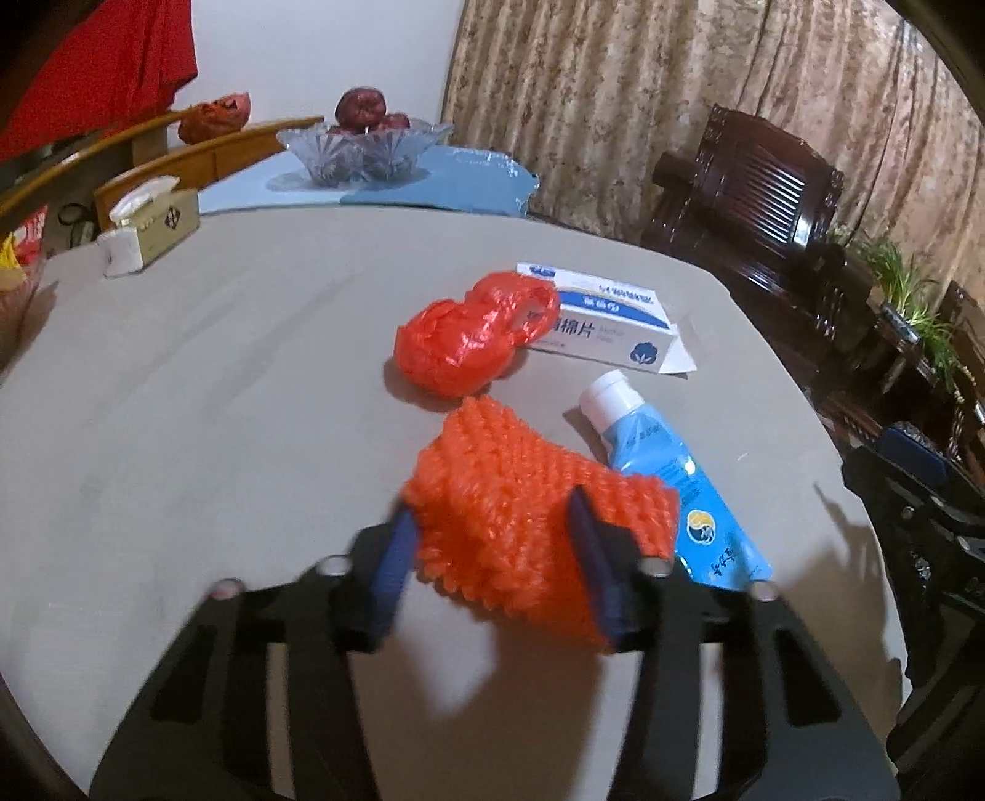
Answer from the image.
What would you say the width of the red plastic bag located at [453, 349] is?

39 mm

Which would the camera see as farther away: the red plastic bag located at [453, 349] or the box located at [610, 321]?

The box

